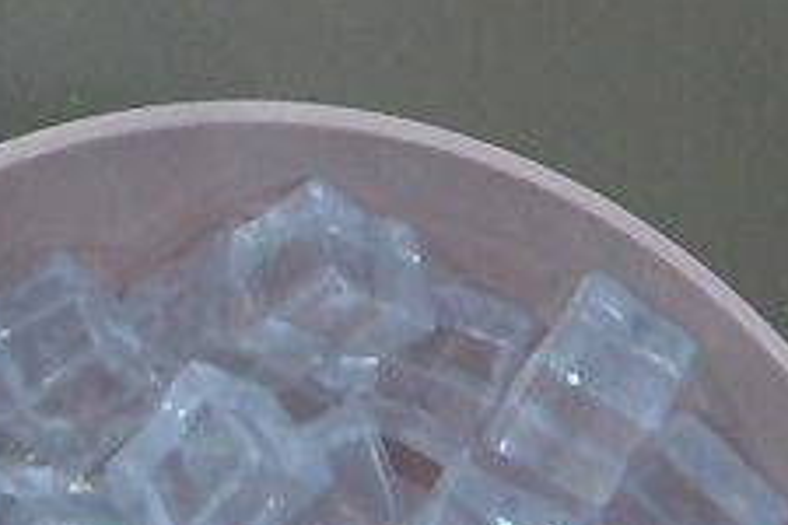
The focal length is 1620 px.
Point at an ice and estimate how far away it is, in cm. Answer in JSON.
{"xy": [68, 379], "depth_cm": 23.8}
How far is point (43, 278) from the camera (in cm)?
23.4
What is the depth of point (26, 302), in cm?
23.4
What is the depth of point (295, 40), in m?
0.34
